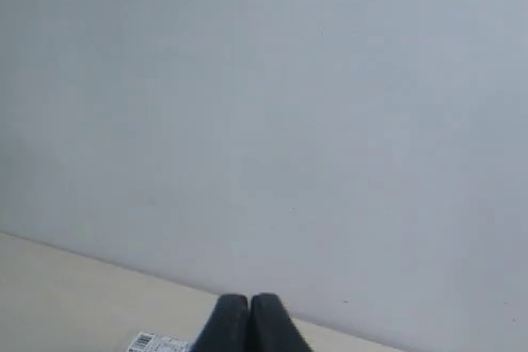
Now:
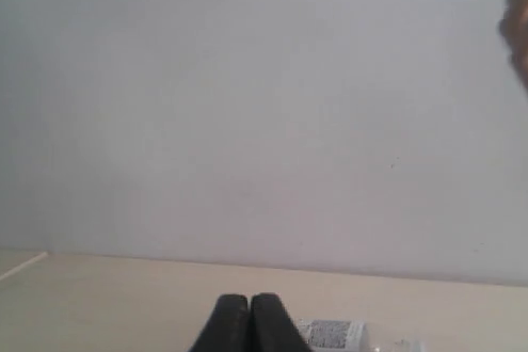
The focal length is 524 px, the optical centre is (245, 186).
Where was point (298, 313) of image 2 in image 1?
[175, 328]
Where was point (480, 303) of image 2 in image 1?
[339, 349]
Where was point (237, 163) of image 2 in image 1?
[150, 171]
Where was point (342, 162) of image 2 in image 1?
[249, 195]
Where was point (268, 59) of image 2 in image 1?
[203, 82]
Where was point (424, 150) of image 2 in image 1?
[322, 203]
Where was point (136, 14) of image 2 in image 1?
[82, 0]
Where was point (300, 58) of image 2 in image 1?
[233, 90]
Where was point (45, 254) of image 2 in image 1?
out of view
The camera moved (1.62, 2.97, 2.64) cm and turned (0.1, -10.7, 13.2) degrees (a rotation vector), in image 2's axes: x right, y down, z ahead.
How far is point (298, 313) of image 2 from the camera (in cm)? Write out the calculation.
Same point in image 1: (175, 328)
Lens distortion: small
With the camera's turn undone = (175, 328) rotated by (-0.1, 10.7, -13.2) degrees = (307, 330)
Disparity in y = 330 - 313 = 17 px
Pixels from centre = 330 - 186 = 144 px
Depth = (focal length * move down - pixels from centre * move ahead) / disparity = (524 * 2.97 - 144 * 2.64) / 17 = (1556.28 - 380.16) / 17 = 1176.12 / 17 = 69.2 cm
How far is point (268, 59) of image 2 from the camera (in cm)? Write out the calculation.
Same point in image 1: (203, 82)
Lens distortion: small
With the camera's turn undone = (203, 82) rotated by (-0.1, 10.7, -13.2) degrees = (278, 84)
Disparity in y = 84 - 59 = 25 px
Pixels from centre = 84 - 186 = -102 px
Depth = (focal length * move down - pixels from centre * move ahead) / disparity = (524 * 2.97 - (-102) * 2.64) / 25 = (1556.28 - (-269.28)) / 25 = 1825.56 / 25 = 73.0 cm
